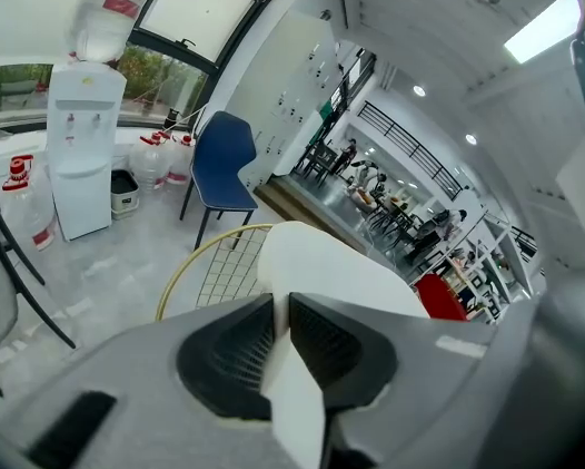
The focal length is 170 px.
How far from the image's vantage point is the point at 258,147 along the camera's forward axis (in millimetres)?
1385

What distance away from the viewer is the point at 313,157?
3.06 meters

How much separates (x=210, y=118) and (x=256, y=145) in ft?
1.94

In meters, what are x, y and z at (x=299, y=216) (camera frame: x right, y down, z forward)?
(0.095, -0.226, 2.139)

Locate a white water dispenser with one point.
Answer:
(83, 149)

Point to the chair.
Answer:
[215, 264]

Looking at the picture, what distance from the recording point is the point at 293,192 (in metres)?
2.37

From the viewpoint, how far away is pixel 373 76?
11.918 ft

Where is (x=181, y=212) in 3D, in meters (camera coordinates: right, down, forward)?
(-0.800, -0.148, 1.062)

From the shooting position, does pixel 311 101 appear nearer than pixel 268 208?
Yes

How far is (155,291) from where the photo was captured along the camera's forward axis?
698 mm

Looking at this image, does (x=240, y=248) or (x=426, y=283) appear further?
(x=426, y=283)

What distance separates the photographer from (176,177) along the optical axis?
1.04 metres

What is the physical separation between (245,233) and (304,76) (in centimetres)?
145.3

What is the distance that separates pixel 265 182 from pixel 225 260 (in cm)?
135.8

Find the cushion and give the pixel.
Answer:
[334,274]

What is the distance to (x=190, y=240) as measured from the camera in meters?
1.05

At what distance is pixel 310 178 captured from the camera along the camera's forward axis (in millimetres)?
3293

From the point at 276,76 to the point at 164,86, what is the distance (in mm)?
945

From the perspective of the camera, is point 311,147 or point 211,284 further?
point 311,147
